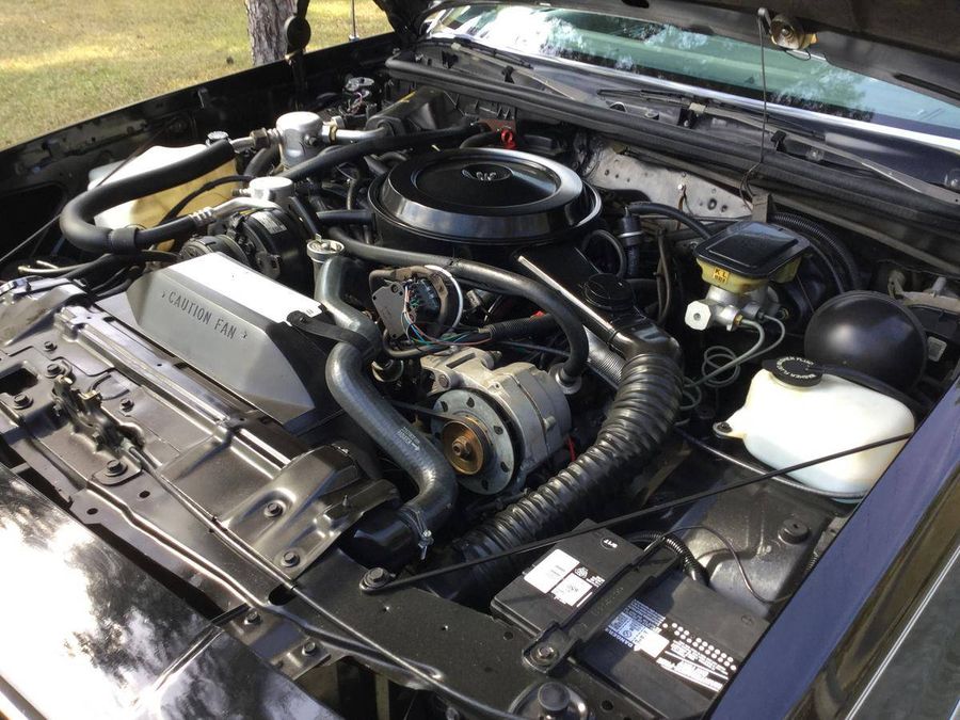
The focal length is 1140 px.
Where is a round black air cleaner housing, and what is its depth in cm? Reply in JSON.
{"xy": [482, 201], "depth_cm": 179.6}
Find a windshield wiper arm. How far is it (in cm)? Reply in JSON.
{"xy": [515, 67], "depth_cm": 224.4}
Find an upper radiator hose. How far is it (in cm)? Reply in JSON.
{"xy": [384, 429], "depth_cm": 152.3}
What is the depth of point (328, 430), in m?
1.628
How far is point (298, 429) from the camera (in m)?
1.598
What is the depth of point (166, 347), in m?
1.740
